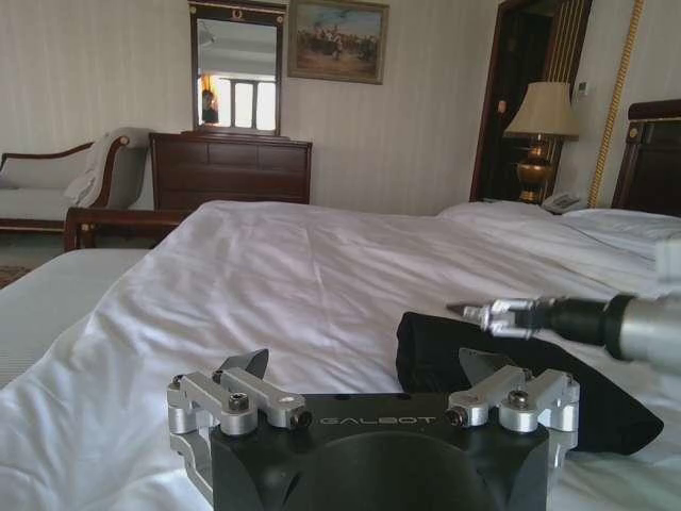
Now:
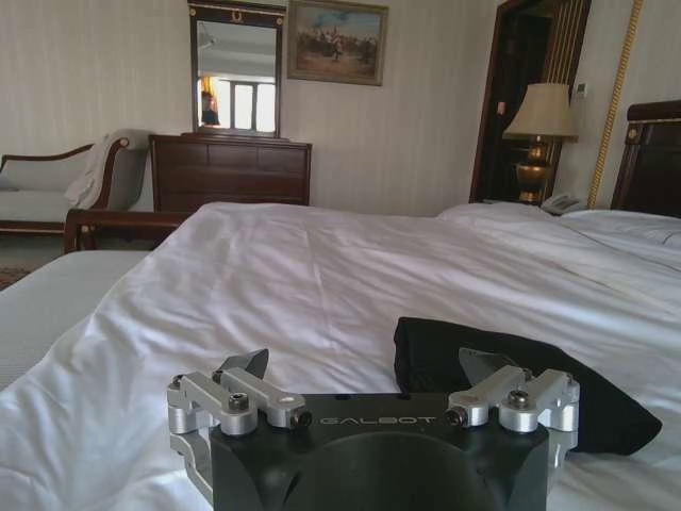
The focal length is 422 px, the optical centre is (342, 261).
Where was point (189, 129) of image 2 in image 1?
[190, 127]
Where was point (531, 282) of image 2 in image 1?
[532, 281]
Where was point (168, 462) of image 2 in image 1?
[168, 461]
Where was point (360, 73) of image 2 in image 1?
[360, 72]
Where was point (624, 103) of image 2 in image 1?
[624, 102]
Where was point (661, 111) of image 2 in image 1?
[662, 110]
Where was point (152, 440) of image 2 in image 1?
[152, 439]
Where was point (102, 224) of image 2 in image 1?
[102, 222]
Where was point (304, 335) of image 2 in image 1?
[305, 334]
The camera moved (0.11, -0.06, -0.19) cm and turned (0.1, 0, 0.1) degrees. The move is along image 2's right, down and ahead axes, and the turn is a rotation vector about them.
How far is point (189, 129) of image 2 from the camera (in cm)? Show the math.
Match in image 1: (190, 127)
Lens distortion: small
Corrected for the turn = (190, 127) rotated by (-0.1, 0, -0.1) degrees = (190, 128)
Parallax in x = 190 - 189 = 1 px, too small to triangulate
Depth ≈ 341.6 cm
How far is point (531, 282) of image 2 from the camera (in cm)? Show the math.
Match in image 1: (532, 281)
Lens distortion: small
Corrected for the turn = (532, 281) rotated by (-0.1, 0, -0.1) degrees = (532, 281)
Parallax in x = 532 - 531 = 1 px, too small to triangulate
Depth ≈ 96.0 cm
